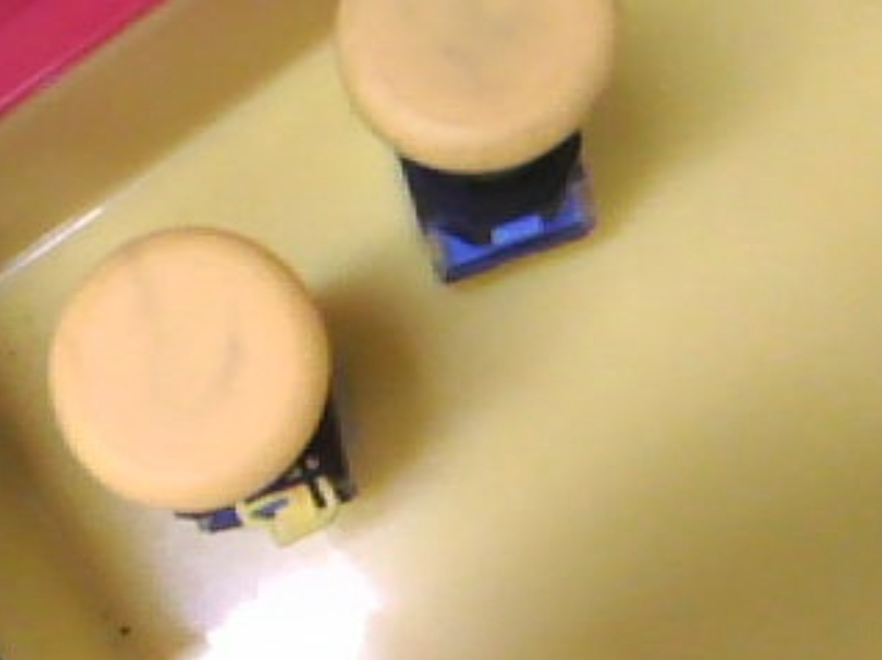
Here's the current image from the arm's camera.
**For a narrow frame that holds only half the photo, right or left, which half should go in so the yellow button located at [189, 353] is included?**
left

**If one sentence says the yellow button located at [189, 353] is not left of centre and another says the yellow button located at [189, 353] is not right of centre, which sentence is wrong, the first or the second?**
the first

